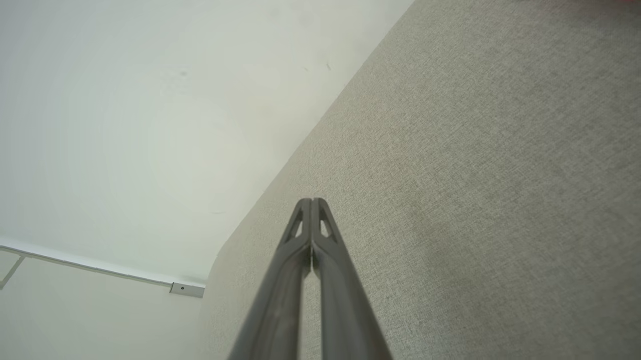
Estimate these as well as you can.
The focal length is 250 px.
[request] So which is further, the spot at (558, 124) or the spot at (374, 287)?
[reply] spot at (374, 287)
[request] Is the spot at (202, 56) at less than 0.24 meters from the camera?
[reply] No.
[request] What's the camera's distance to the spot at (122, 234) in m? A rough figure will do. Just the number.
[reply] 0.80
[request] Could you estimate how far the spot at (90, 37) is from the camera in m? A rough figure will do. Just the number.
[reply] 0.44
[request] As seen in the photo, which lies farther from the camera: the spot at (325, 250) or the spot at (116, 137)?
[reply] spot at (116, 137)
